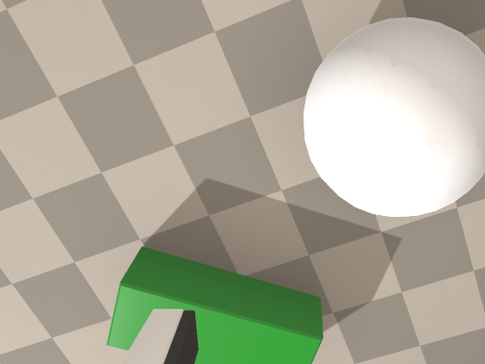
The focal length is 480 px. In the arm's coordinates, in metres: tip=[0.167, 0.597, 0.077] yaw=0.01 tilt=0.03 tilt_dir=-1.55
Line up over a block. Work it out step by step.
Block: pixel (227, 316)
Where the gripper would land: (322, 157)
Gap right in the picture ≈ -0.040 m
Gap up in the picture ≈ -0.060 m
Picture right, in the arm's axes = (cos(yaw), sin(yaw)) = (cos(0.01), sin(0.01)) = (1.000, 0.010)
Picture up, in the arm's axes = (-sin(yaw), cos(yaw)) = (-0.010, 1.000)
Move = gap right · picture right + gap up · picture up = -0.040 · (1.000, 0.010) + (-0.060) · (-0.010, 1.000) = (-0.039, -0.060) m
Target = tip + move = (0.167, 0.597) + (-0.039, -0.060) = (0.128, 0.537) m
Distance to move = √((-0.039)² + (-0.060)²) = 0.072 m
Lined up to begin with (within 0.02 m)? 0.072 ≥ 0.02, so no
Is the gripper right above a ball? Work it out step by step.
Ball: pixel (403, 117)
Where the gripper would land: (322, 157)
Gap right in the picture ≈ 0.019 m
Gap up in the picture ≈ 0.035 m
Picture right, in the arm's axes = (cos(yaw), sin(yaw)) = (cos(0.01), sin(0.01)) = (1.000, 0.010)
Picture up, in the arm's axes = (-sin(yaw), cos(yaw)) = (-0.010, 1.000)
Move = gap right · picture right + gap up · picture up = 0.019 · (1.000, 0.010) + 0.035 · (-0.010, 1.000) = (0.019, 0.035) m
Target = tip + move = (0.167, 0.597) + (0.019, 0.035) = (0.186, 0.632) m
Distance to move = √(0.019² + 0.035²) = 0.040 m
Lined up (within 0.02 m)? 0.040 ≥ 0.02, so no
